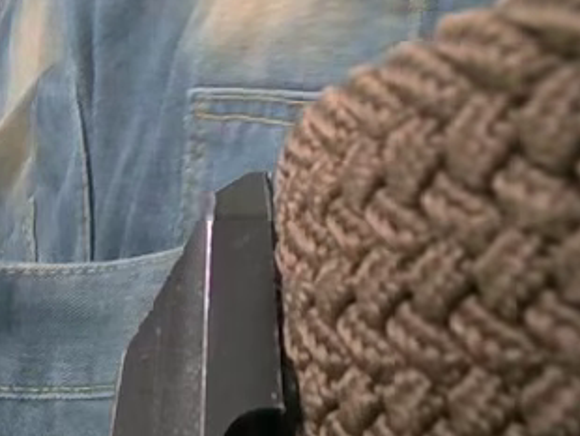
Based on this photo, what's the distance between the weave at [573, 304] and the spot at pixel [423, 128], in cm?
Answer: 1.8 centimetres.
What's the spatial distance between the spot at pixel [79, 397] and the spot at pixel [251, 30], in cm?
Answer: 10.7 centimetres.
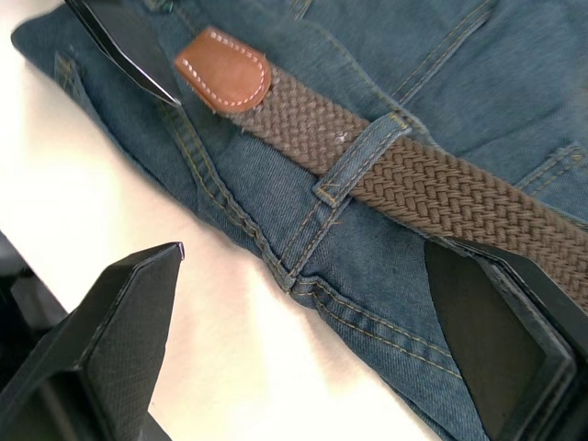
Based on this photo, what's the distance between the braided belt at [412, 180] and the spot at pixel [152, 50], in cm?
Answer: 11.8 centimetres.
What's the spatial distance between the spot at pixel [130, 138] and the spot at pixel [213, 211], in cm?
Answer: 6.1 centimetres.
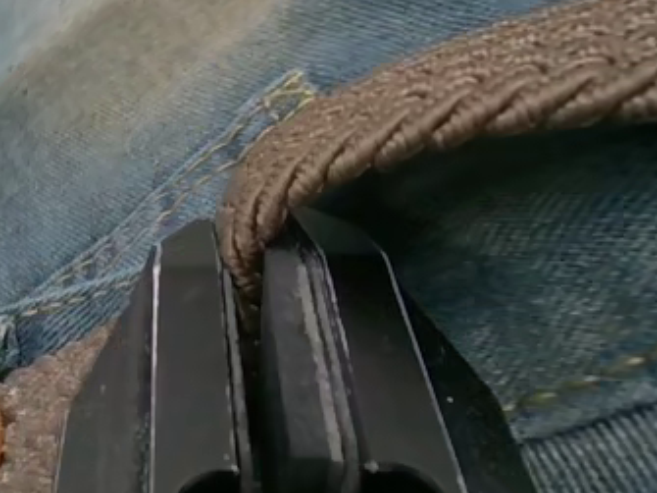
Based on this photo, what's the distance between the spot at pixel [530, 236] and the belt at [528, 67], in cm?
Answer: 2.1 centimetres.
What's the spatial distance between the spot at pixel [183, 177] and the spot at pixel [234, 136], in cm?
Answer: 1.1 centimetres.
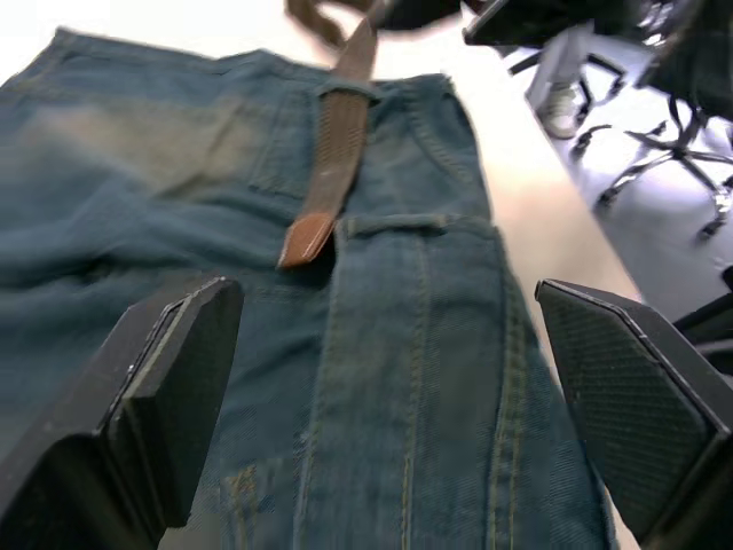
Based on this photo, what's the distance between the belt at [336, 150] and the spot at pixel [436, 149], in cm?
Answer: 7.3 centimetres.
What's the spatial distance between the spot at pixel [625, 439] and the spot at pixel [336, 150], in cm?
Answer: 28.8 centimetres.
